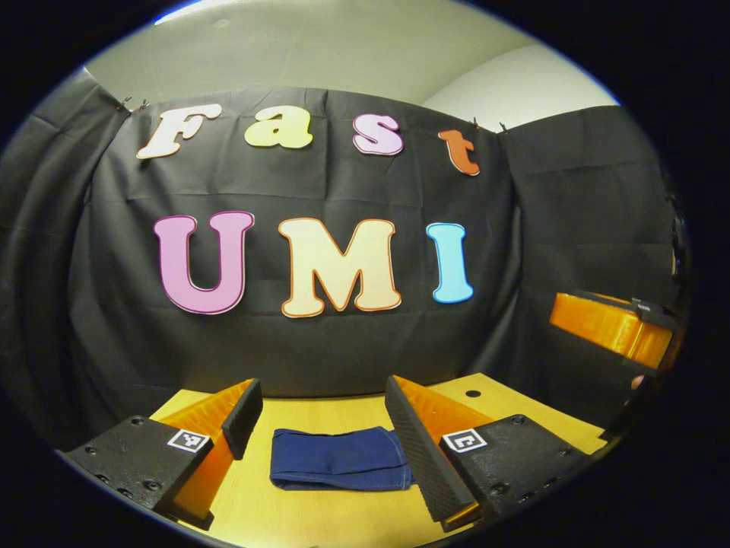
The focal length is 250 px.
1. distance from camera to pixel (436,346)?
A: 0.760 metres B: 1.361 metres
A
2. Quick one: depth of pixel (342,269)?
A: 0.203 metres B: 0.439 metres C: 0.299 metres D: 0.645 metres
D
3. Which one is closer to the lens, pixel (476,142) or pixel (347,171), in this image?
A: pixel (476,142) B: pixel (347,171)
B
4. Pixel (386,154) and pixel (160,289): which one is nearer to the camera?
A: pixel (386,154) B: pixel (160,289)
B
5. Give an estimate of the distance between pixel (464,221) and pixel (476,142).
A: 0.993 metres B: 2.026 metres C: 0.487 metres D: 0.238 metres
C
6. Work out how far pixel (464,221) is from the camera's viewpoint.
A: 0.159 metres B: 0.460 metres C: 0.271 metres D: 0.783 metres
D
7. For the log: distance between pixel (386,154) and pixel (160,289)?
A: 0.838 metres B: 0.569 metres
A
